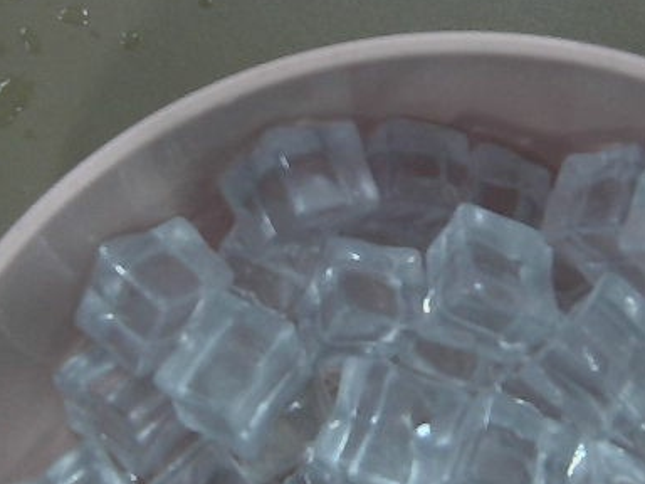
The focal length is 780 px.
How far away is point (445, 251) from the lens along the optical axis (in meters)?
0.158

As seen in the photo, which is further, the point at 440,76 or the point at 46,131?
the point at 46,131

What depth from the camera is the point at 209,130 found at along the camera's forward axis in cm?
13.3

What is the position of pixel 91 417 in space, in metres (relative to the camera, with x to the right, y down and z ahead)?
(-0.049, 0.037, 0.170)

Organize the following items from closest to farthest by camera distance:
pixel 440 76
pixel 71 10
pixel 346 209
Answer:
pixel 440 76
pixel 346 209
pixel 71 10

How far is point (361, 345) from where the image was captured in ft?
0.529

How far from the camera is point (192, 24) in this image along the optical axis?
21.9 cm

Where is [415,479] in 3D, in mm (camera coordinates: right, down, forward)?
(19, 47, 158)

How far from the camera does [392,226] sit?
0.524 ft

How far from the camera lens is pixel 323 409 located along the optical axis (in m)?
0.166

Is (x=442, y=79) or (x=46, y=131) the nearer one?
(x=442, y=79)

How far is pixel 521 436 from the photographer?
157 millimetres

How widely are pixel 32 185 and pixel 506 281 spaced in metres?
0.142

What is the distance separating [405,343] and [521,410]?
0.088 feet

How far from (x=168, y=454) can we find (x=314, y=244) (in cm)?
5.3

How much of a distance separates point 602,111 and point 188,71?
4.96 inches

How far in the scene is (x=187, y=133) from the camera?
0.130m

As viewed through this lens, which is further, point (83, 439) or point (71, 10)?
point (71, 10)

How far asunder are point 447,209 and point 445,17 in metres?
0.078

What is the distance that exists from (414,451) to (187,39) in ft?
0.425

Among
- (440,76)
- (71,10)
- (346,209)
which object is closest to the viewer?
(440,76)

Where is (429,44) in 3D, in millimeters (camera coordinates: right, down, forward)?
(17, -31, 119)

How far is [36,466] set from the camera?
0.560 ft
